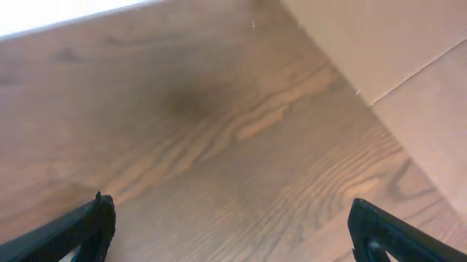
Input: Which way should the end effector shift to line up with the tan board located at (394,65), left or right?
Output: right
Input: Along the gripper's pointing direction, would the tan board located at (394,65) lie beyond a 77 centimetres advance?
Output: No.
